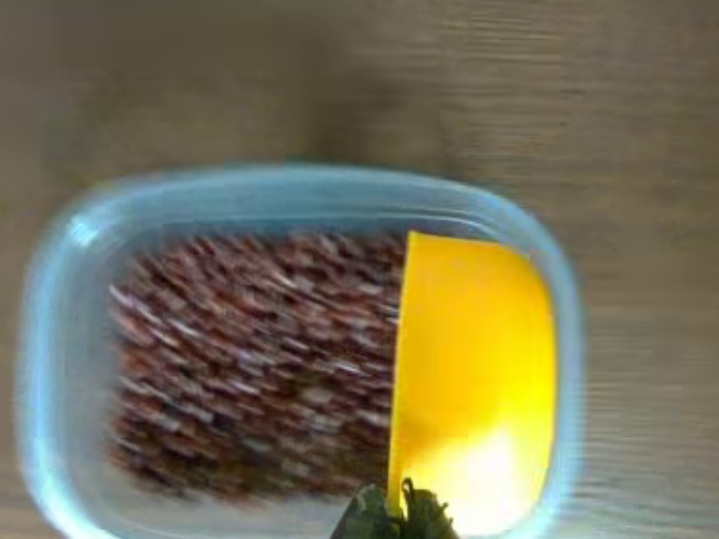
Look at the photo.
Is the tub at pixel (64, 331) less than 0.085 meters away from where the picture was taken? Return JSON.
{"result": false}
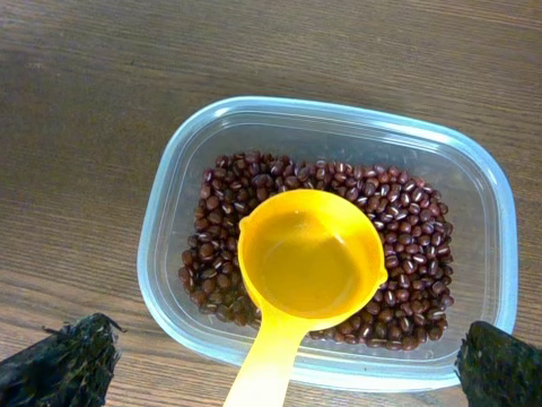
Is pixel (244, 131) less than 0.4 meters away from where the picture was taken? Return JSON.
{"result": true}
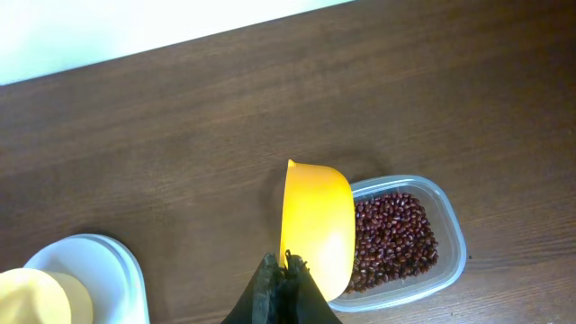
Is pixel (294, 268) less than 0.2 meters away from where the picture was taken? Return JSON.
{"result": true}
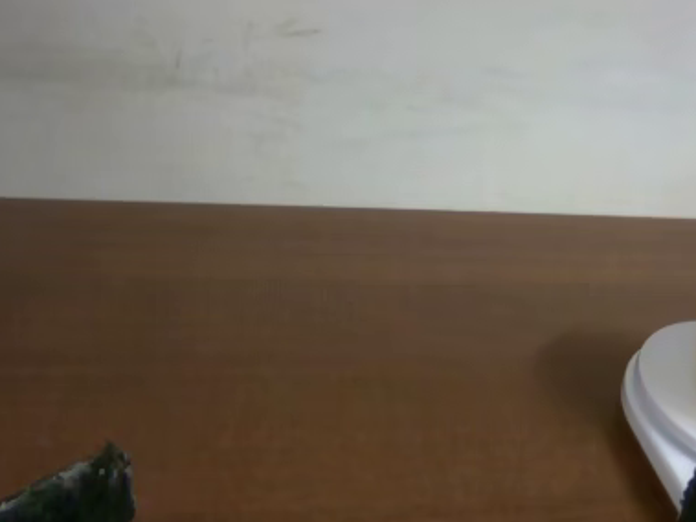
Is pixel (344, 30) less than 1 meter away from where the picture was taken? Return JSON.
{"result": true}
